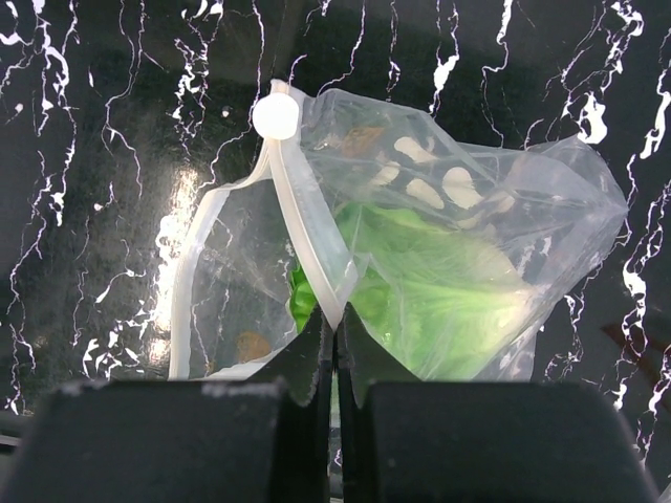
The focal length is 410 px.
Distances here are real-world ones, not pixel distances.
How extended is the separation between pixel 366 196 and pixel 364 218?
18 millimetres

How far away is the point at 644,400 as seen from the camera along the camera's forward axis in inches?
14.53

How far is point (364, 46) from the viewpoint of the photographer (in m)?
0.306

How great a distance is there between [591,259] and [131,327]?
39.1 centimetres

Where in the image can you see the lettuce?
[440, 293]

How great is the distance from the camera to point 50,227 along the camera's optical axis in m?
0.325

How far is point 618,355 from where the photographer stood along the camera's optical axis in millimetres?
360

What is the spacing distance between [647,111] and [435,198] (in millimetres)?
181

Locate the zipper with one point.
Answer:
[304, 231]

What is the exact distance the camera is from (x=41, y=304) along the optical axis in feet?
1.104

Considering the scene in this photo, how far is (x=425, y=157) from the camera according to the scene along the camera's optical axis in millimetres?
321

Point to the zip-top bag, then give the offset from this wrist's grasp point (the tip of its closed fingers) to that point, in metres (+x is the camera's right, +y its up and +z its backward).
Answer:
[524, 210], offset (0.151, 0.056, -0.181)

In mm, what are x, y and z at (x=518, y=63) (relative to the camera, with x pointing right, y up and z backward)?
(137, 148, -312)

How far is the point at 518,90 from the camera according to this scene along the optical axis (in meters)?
0.315

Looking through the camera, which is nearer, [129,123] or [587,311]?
[129,123]

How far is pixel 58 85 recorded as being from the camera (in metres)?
0.305

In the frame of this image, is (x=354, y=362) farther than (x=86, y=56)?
No

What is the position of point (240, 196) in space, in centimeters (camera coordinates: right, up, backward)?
(-7.7, 4.6, -31.9)

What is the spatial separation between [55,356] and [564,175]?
0.450m
